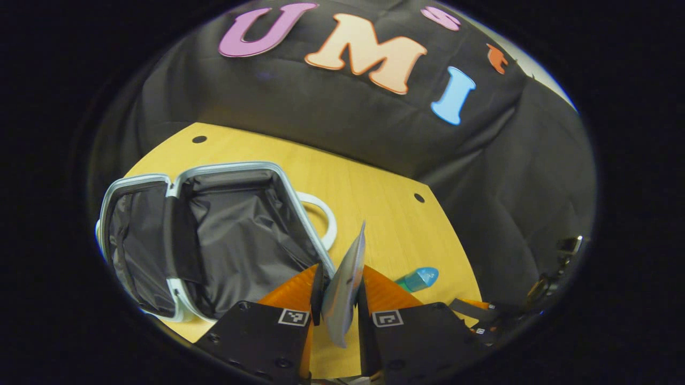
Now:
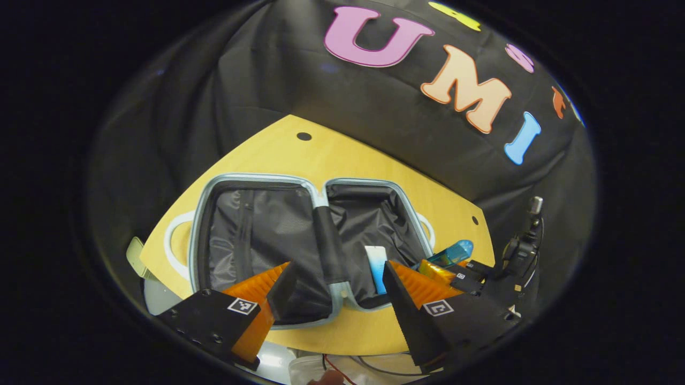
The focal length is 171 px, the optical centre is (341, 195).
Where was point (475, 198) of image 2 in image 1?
[415, 173]
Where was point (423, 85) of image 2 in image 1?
[307, 56]
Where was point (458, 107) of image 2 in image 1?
[356, 69]
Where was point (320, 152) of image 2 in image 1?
[210, 150]
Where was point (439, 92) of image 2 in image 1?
[328, 59]
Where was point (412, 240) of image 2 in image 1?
[298, 230]
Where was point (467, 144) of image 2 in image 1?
[381, 110]
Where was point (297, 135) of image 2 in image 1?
[193, 139]
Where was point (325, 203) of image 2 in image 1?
[174, 193]
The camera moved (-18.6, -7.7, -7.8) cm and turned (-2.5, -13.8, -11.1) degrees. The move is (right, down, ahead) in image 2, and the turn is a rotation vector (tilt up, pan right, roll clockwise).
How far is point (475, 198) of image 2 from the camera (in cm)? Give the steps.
Same point in image 1: (415, 173)
Lens distortion: too large to triangulate
Depth by eye ≈ 70.7 cm
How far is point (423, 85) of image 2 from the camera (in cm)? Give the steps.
Same point in image 1: (307, 56)
Lens distortion: too large to triangulate
Depth by eye ≈ 39.8 cm
